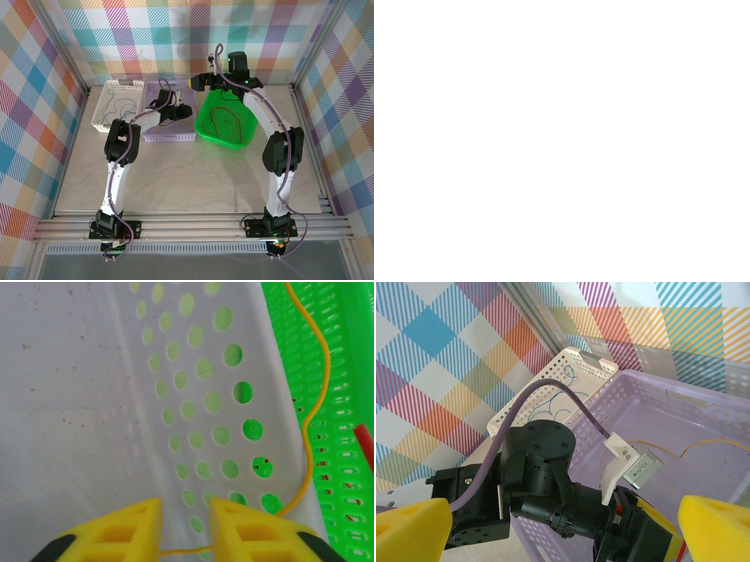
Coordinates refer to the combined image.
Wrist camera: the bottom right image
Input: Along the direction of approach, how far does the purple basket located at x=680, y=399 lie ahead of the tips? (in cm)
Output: 27.2 cm.
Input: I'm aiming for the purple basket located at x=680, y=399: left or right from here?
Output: Right.
